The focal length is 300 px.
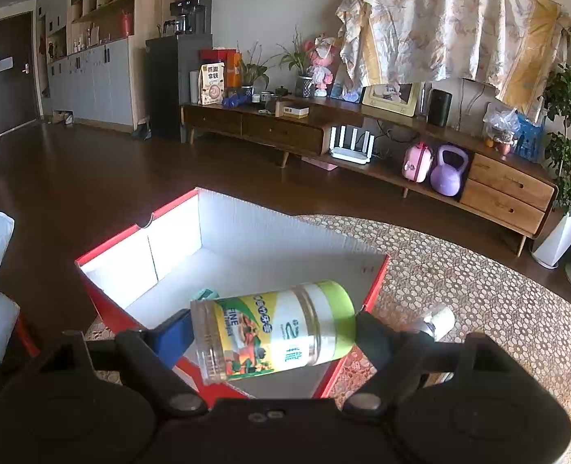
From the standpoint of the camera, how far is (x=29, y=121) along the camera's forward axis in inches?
140.87

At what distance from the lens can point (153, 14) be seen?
204.8 cm

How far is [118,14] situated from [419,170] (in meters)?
3.067

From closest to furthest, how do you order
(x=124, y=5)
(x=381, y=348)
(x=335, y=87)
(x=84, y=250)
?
(x=381, y=348) → (x=84, y=250) → (x=335, y=87) → (x=124, y=5)

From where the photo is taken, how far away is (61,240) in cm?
126.9

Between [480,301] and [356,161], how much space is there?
142.1cm

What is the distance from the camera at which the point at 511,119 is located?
1.191 metres

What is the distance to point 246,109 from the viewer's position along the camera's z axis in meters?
1.897

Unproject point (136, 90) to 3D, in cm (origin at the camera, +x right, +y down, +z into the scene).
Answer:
(-136.3, -133.0, 236.1)

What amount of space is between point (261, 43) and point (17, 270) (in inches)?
83.09

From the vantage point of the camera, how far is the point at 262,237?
39.4 cm

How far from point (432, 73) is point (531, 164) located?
75.8 centimetres

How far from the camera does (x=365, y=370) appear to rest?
1.024 ft

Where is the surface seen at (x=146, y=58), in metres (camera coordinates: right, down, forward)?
(-1.253, -1.611, 2.248)

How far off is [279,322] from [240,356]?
0.068 feet

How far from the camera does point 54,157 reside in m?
2.216

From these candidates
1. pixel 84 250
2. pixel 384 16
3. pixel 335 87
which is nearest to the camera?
pixel 84 250

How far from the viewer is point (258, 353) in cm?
11.2

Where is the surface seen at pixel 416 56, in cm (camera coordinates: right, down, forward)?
(73.5, -98.5, 138.1)

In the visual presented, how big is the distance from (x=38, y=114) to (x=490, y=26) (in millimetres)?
6033

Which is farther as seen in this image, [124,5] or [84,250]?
[124,5]

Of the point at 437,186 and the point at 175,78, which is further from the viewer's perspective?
the point at 175,78
